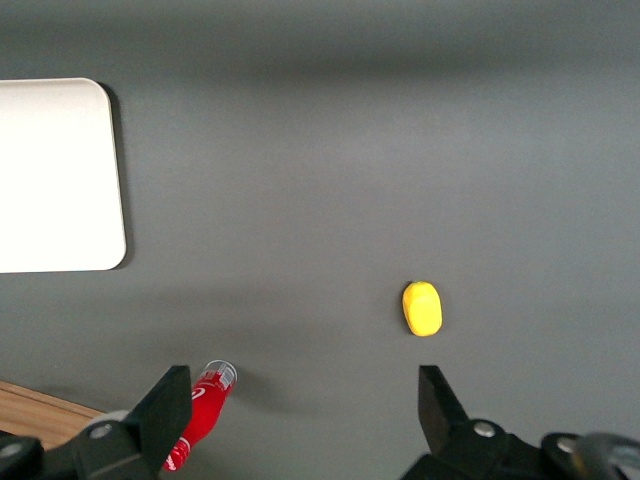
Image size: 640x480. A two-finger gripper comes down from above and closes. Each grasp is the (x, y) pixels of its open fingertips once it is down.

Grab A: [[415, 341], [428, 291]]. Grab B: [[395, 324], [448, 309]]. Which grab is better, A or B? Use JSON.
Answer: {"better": "B", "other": "finger_hits_object"}

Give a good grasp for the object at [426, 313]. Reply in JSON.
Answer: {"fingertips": [[396, 311], [442, 299]]}

